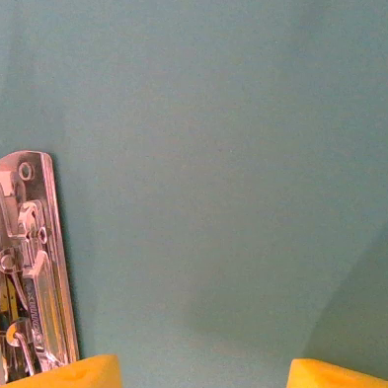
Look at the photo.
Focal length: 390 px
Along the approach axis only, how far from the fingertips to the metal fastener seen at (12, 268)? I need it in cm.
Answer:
3.4 cm
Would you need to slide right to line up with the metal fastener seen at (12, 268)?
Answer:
no
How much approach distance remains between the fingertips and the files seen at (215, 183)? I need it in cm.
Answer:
2.1 cm
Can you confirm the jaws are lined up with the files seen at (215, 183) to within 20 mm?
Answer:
no
